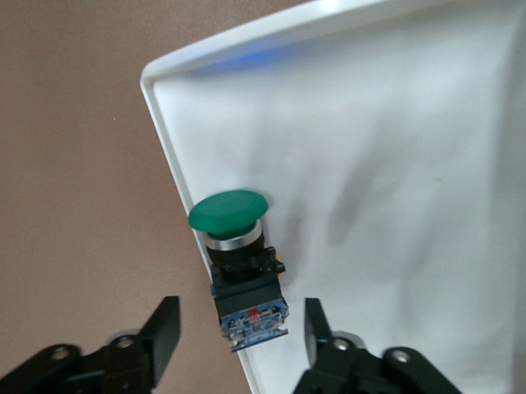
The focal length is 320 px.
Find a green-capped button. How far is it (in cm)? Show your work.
Pixel: (225, 215)
Edge pixels: (190, 224), (267, 205)
Size in the image = √((267 - 190)² + (224 - 205)²) = 79 px
Real size ≈ 5.1 cm
Distance from the camera = focal length · real size / size in the image = 320 · 5.1 / 79 = 20.7 cm
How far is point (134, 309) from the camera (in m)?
0.30
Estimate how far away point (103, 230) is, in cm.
26.6
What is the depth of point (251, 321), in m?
0.20
